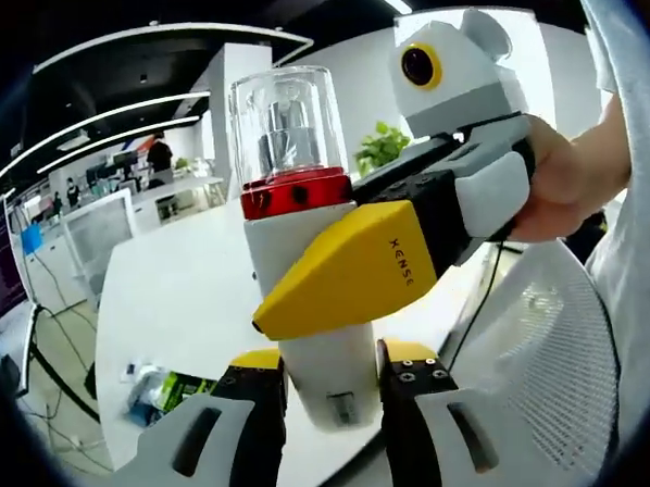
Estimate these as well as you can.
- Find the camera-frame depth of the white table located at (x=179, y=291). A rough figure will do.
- ~46cm
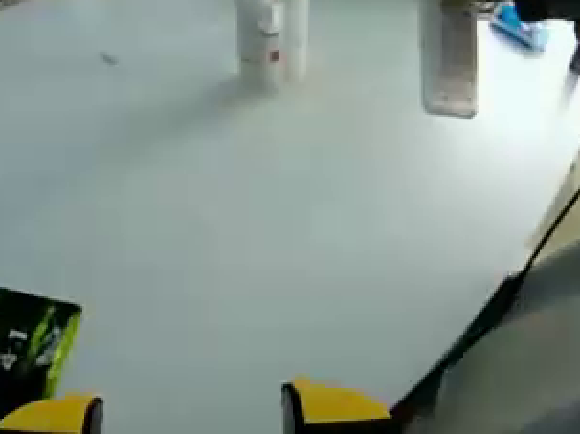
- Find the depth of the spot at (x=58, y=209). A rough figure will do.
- ~34cm
